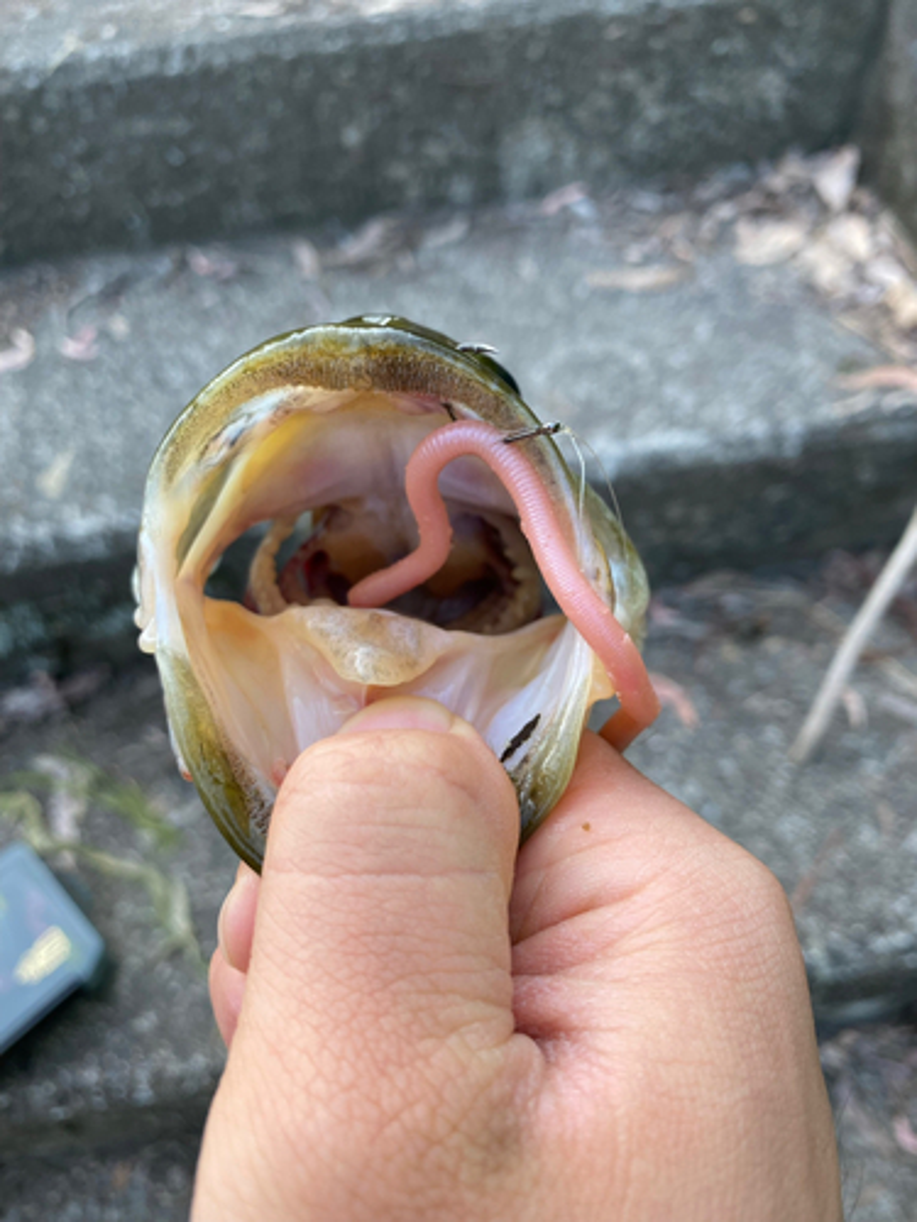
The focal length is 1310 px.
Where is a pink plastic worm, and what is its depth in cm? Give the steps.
Pixel: (541, 546)
Edge pixels: (412, 455), (659, 709)
Apparent size = sqrt((659 - 412)^2 + (709 - 455)^2) = 354 px
True size ≈ 3.7 cm
Depth = focal length * true size / apparent size = 1310 * 3.7 / 354 = 13.7 cm
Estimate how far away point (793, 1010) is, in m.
0.133
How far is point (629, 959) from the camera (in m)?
0.134
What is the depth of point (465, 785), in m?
0.130
